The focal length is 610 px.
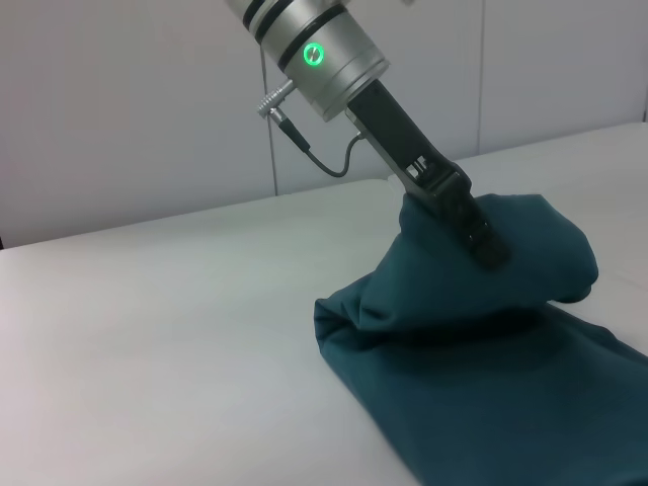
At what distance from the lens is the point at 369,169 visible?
1.007 m

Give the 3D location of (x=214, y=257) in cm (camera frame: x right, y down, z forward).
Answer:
(-13.8, 1.5, 72.8)

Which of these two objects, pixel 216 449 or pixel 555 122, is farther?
pixel 555 122

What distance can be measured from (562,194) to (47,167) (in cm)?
69.0

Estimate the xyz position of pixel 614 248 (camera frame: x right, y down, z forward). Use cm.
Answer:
(30.3, 0.4, 66.3)

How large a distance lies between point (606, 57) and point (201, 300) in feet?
2.905

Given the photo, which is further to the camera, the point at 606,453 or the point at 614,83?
the point at 614,83

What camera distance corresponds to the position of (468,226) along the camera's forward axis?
440mm

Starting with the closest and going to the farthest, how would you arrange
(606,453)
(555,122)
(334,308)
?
(606,453), (334,308), (555,122)

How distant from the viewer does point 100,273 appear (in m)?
0.704

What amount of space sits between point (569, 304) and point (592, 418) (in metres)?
0.161

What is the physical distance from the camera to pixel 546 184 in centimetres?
88.5

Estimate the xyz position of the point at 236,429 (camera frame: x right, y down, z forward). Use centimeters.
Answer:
(-6.6, 13.0, 43.3)

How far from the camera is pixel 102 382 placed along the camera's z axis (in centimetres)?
49.9

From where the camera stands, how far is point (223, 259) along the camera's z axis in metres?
0.720

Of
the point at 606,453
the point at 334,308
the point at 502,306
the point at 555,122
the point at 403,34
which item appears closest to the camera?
the point at 606,453

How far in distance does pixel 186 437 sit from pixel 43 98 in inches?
21.67

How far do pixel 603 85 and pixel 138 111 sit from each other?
822 mm

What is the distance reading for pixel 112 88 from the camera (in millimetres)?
818

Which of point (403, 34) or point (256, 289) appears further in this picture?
point (403, 34)

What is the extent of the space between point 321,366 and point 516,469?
0.579 feet

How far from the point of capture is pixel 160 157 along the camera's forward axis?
0.874 metres

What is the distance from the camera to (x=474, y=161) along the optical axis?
102.9cm
